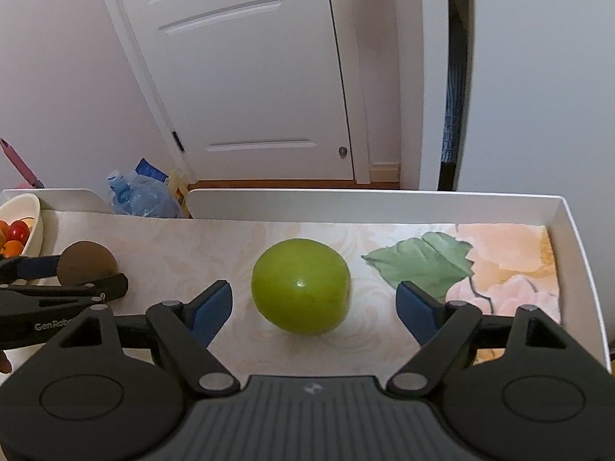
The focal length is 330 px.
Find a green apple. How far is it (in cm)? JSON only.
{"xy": [301, 280], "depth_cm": 15.3}
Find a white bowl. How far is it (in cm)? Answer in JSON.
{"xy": [31, 208], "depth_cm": 29.1}
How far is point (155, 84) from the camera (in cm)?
114.6
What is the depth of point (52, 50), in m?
0.706
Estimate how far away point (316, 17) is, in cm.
87.3
